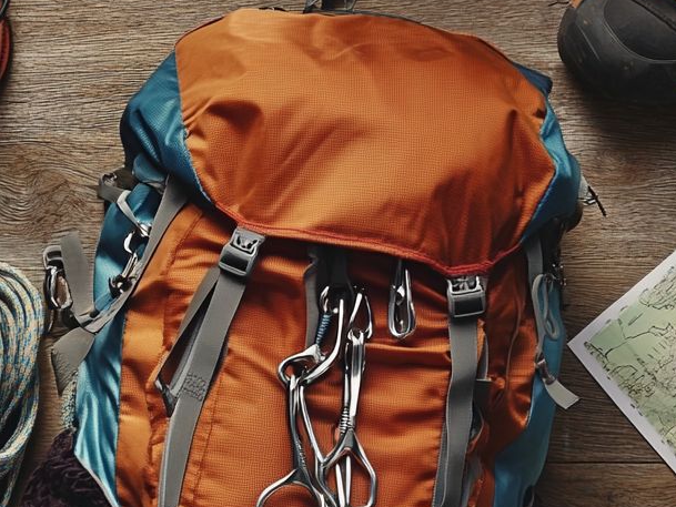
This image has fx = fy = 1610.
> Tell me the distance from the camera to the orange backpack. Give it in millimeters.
Depth: 981 millimeters.
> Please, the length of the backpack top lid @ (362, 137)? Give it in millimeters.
My estimate is 271 millimeters.
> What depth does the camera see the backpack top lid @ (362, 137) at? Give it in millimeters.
The camera is 971 millimeters from the backpack top lid @ (362, 137).
